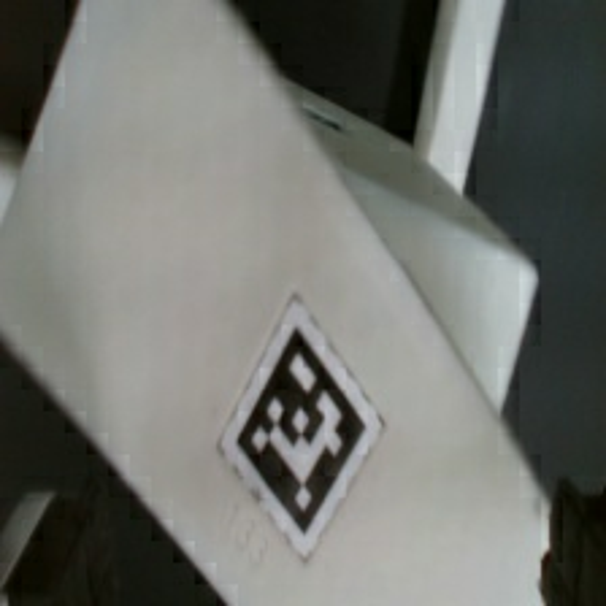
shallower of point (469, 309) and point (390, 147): Point (469, 309)
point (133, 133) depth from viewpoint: 79 mm
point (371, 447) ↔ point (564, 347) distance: 233 mm
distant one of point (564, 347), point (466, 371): Point (564, 347)
